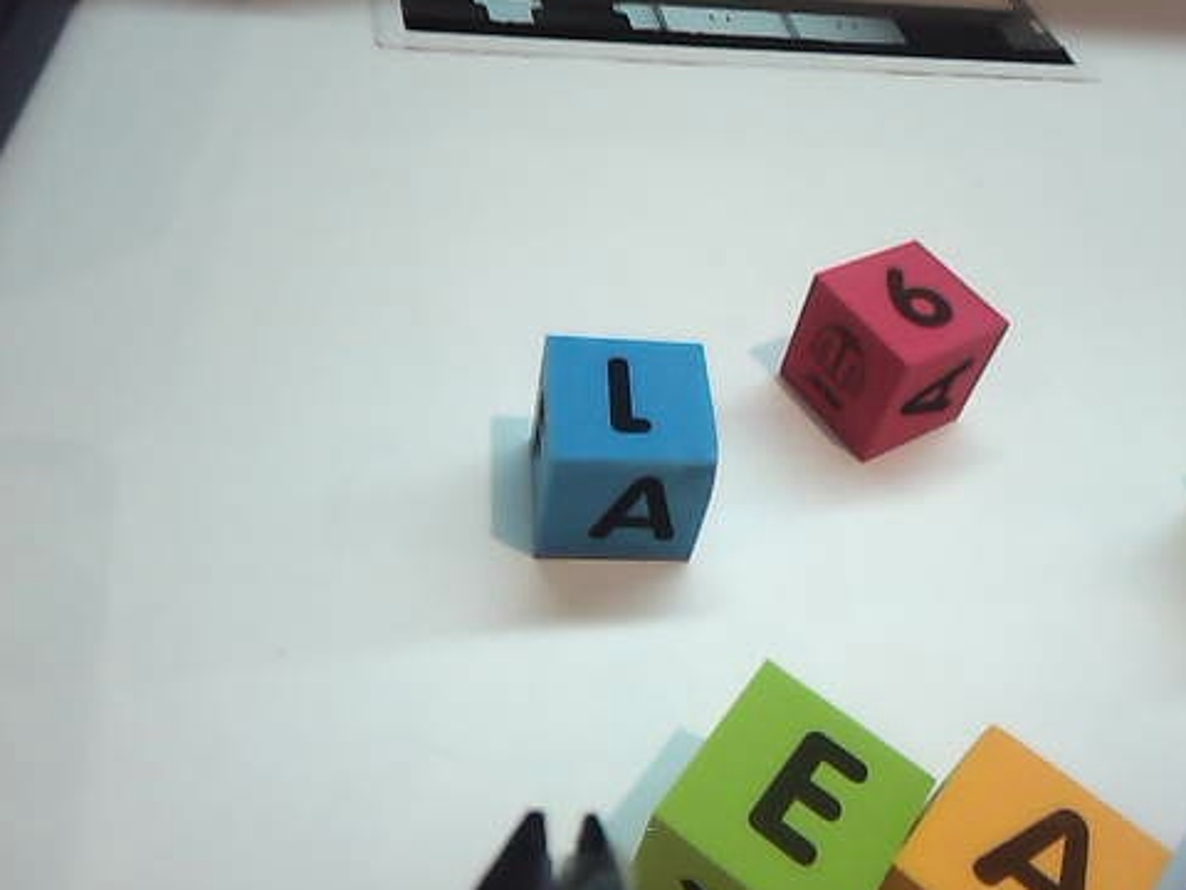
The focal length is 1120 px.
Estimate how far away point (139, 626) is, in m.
0.312
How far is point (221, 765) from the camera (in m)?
0.291
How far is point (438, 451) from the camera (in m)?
0.373
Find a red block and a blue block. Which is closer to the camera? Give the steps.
Red block: pixel (895, 349), depth ~ 37.2 cm
Blue block: pixel (626, 448), depth ~ 32.2 cm
Compare the depths: 32.2 < 37.2
Closer to the camera: blue block
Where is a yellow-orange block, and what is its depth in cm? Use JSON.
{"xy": [1029, 883], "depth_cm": 25.3}
